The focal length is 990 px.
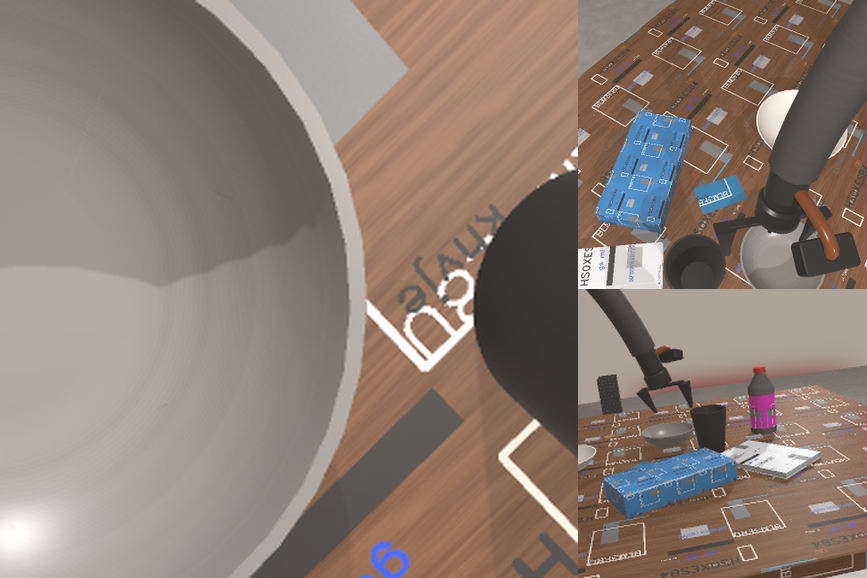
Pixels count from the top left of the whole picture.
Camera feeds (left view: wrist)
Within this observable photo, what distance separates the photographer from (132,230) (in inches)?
7.67

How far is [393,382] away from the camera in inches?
8.70

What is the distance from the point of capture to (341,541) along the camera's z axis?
0.737 feet

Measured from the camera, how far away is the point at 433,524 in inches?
9.07

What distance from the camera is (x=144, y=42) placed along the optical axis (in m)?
0.172

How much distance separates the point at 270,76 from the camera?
162mm

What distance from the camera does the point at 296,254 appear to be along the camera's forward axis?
0.183m

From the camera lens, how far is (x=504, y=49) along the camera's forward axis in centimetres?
21.4

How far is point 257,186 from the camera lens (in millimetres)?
183
